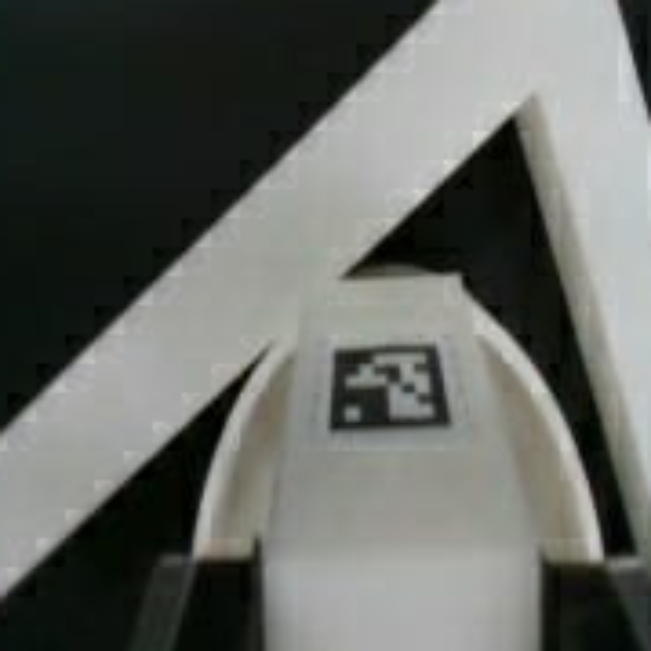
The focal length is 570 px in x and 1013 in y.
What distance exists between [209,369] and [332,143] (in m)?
0.043

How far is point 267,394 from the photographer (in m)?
0.142

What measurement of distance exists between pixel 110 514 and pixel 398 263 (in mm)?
97

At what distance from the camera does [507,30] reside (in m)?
0.126

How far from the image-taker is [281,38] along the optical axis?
16.1 centimetres

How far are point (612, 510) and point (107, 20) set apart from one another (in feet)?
0.541

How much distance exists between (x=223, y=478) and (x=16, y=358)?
7.8 cm

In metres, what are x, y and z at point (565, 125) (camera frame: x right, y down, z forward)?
(0.054, -0.025, 0.126)

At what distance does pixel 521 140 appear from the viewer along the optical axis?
15.5 cm

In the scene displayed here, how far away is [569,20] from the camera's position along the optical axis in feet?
0.407

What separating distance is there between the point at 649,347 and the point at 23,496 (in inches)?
5.98

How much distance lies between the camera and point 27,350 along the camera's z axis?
177 millimetres

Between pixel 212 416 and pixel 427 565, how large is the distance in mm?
111

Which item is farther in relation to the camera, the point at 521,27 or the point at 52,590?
the point at 52,590

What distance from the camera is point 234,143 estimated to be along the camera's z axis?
165 mm

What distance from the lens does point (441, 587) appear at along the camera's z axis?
0.236ft

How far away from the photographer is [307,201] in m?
0.134

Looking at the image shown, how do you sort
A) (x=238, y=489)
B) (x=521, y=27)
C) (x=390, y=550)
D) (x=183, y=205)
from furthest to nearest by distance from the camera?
(x=183, y=205) → (x=238, y=489) → (x=521, y=27) → (x=390, y=550)

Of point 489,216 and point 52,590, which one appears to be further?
point 52,590

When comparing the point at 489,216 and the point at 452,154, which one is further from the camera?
the point at 489,216

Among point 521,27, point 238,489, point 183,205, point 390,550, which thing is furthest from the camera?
point 183,205

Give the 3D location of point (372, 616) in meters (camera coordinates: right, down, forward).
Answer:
(0.006, 0.021, 0.073)

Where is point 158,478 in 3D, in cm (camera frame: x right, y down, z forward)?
(-5.0, 2.6, 17.7)
